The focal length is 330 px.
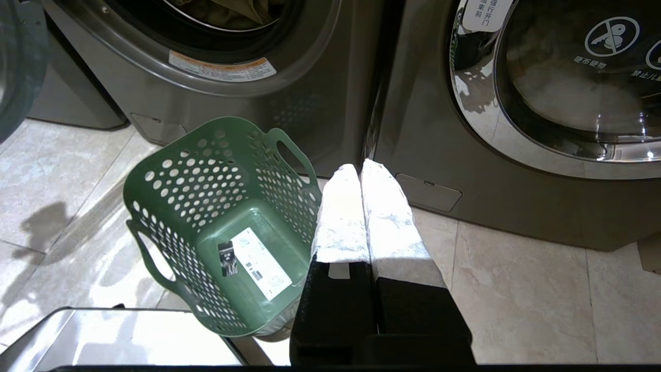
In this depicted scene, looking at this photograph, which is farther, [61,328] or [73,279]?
[73,279]

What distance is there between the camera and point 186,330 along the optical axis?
0.56m

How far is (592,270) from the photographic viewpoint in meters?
0.89

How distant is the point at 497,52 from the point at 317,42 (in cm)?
30.9

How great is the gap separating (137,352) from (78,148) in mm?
787

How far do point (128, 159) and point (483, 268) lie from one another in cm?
107.4

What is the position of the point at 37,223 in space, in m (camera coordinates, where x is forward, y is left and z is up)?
(0.893, 0.802, -0.102)

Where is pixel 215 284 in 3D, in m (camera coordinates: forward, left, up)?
(0.812, 0.285, -0.240)

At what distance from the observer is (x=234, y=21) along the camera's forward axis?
771 mm

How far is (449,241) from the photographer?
2.972 feet

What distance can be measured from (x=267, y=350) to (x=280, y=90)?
57.8cm

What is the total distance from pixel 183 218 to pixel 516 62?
0.74m

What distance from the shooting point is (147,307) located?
2.599 ft

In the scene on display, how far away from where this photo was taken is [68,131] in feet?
3.44

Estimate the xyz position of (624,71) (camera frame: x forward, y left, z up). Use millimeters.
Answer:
(473, -425, 167)

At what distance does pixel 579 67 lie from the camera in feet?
1.59

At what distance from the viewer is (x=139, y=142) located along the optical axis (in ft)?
3.40

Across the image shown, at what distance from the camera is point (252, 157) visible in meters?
0.78

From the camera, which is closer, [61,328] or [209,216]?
[61,328]

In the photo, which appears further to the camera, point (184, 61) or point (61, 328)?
point (184, 61)

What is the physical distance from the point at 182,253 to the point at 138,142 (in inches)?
21.89
